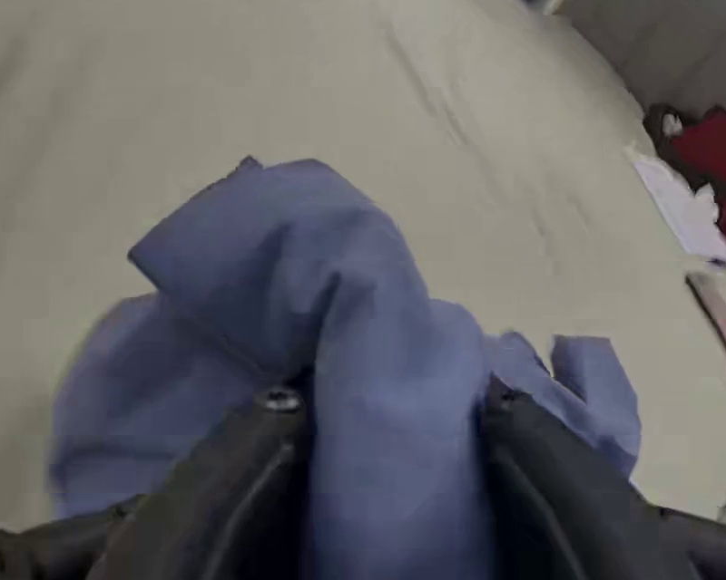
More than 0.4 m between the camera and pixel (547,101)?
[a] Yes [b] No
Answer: a
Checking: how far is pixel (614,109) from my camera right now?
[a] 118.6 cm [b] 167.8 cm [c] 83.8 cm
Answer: c
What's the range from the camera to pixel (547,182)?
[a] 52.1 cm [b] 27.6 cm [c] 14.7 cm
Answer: a
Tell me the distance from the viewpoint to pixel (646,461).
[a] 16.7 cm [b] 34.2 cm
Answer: b
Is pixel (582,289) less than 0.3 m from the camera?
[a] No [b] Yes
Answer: a
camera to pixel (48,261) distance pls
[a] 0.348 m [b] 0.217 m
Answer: b
